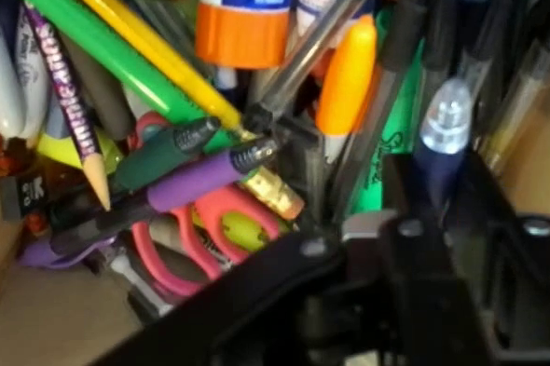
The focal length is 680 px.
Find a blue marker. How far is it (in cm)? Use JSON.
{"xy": [438, 155], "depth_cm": 15.6}
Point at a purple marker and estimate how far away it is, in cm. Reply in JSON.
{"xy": [222, 169], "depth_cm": 20.2}
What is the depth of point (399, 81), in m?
0.204
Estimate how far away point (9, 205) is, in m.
0.213
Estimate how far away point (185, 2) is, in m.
0.198
